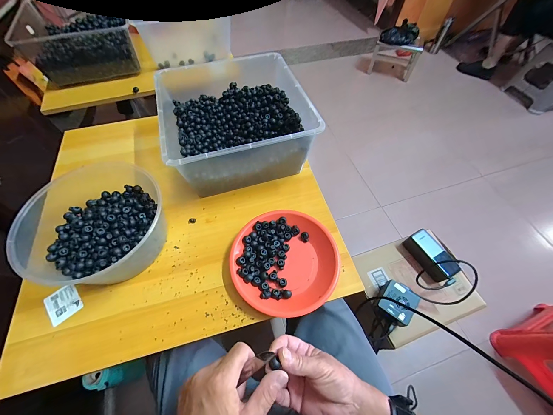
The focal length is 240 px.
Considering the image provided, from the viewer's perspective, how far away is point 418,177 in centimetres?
156.9

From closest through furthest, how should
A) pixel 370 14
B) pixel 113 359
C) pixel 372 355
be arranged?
1. pixel 113 359
2. pixel 372 355
3. pixel 370 14

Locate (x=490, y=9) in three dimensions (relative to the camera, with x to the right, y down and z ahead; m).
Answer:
(1.197, -1.104, 1.323)

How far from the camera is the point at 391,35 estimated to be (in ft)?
4.239

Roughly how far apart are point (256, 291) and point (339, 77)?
61.74 inches

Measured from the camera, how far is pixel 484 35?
1.380 meters

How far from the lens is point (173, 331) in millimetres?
393

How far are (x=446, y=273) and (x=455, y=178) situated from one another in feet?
3.204

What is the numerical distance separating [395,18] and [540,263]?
1.601 m

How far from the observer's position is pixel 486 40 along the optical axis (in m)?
1.385

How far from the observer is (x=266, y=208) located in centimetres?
51.8

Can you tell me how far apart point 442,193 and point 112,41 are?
4.915 feet

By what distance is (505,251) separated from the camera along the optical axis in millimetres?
1105

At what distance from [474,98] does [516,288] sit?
0.994 metres

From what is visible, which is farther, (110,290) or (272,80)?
(272,80)

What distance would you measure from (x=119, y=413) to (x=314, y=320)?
0.710m

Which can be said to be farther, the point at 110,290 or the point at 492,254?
the point at 492,254

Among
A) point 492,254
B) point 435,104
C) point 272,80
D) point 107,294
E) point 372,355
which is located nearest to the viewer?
point 107,294

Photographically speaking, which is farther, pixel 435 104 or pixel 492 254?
pixel 435 104

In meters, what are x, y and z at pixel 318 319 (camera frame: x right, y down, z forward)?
(0.089, 0.236, 0.501)

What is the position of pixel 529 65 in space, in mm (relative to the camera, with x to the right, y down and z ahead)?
(1334, -745, 1246)

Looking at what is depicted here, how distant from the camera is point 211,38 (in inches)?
34.21

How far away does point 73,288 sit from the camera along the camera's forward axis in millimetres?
426
